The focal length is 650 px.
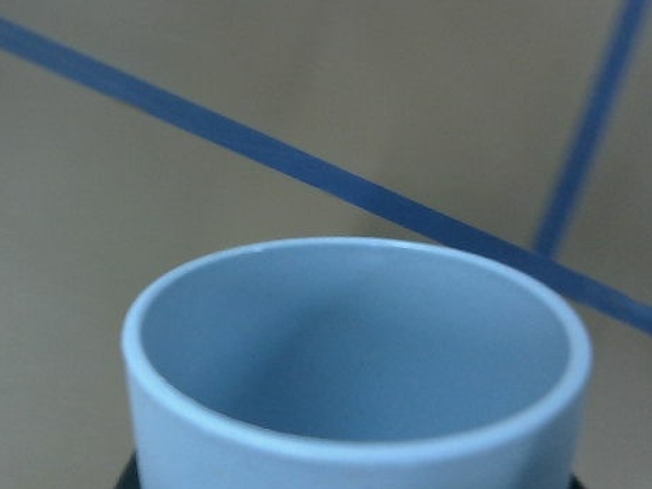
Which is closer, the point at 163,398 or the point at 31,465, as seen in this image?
the point at 163,398

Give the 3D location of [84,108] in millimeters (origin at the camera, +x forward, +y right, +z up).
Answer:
(215, -82, 46)

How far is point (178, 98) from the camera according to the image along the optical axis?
0.220 meters

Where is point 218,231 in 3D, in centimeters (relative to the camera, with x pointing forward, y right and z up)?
(22.4, -3.8, 0.4)

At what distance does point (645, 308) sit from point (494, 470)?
172mm

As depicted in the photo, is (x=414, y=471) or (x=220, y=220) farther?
(x=220, y=220)

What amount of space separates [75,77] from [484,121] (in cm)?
14.5

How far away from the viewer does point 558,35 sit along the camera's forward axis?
0.240m

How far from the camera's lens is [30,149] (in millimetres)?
212

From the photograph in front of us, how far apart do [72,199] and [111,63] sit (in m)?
0.048

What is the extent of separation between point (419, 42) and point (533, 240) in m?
0.083

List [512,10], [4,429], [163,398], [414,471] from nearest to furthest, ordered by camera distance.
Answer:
[414,471] < [163,398] < [4,429] < [512,10]

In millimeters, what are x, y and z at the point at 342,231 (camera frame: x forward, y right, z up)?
(231, 6, 5)

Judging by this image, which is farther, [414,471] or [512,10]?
[512,10]

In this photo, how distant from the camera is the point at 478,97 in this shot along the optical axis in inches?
9.31

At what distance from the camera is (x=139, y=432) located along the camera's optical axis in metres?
0.156

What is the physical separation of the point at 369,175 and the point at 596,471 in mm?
140

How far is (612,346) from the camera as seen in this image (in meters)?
0.249

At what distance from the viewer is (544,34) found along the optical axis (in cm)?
23.9

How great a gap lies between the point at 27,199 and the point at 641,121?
0.223 m

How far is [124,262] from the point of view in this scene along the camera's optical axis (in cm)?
21.9

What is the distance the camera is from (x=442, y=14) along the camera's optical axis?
0.232 metres

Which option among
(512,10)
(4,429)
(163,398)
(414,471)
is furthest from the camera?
(512,10)
